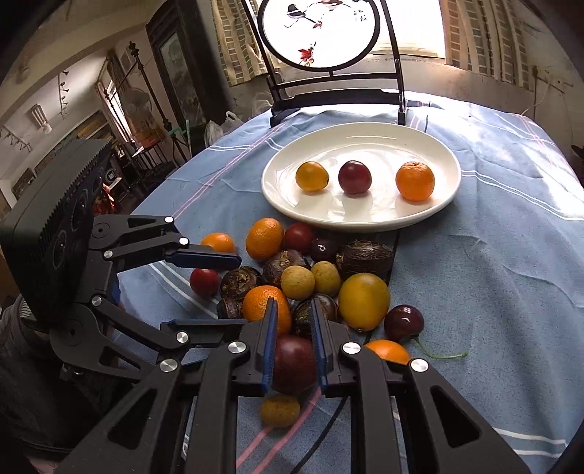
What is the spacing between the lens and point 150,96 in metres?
1.510

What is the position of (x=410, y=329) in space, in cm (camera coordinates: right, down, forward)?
(7.7, 5.3, 12.6)

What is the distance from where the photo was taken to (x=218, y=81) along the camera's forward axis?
1.283 m

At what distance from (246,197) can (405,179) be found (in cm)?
22.0

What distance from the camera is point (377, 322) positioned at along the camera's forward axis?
0.142m

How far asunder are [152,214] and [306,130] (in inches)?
15.02

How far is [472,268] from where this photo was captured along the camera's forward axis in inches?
5.87

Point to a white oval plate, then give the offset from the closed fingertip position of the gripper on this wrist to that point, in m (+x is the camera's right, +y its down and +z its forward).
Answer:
(434, 145), offset (0.197, -0.181, 0.118)

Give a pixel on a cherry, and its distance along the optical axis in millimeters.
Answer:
[403, 322], 128 millimeters

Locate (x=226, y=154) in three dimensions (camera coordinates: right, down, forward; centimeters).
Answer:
(-15.6, -22.0, 47.7)

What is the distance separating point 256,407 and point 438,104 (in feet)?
2.374

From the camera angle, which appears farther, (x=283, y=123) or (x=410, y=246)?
(x=283, y=123)

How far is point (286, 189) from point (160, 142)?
2881 mm

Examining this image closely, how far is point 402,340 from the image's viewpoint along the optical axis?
0.133 meters

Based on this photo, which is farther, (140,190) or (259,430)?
(140,190)

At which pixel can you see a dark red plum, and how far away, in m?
(294, 358), 0.122 m

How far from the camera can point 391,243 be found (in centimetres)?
19.9

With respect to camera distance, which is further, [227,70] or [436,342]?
[227,70]

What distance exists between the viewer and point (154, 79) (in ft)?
4.385

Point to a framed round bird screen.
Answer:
(321, 32)

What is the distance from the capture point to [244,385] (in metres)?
0.066
